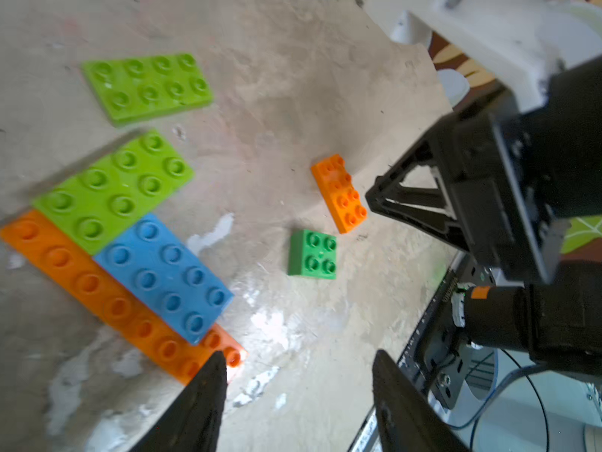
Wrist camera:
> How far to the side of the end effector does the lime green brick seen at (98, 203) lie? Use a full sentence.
To line the gripper up with the lime green brick seen at (98, 203), it needs to move 99 millimetres to the left.
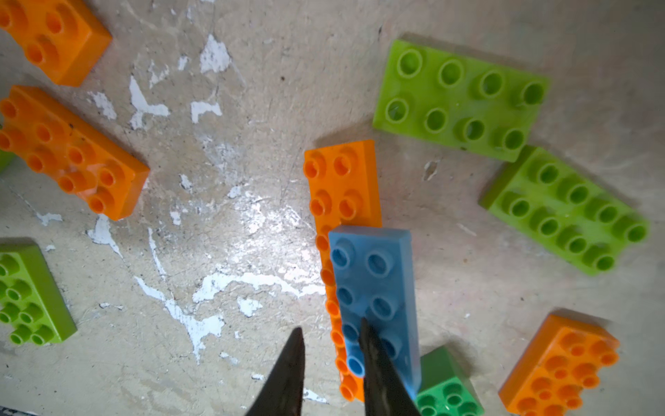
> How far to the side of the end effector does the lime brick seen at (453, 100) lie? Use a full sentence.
To line the gripper up with the lime brick seen at (453, 100), it needs to move 49 millimetres to the right.
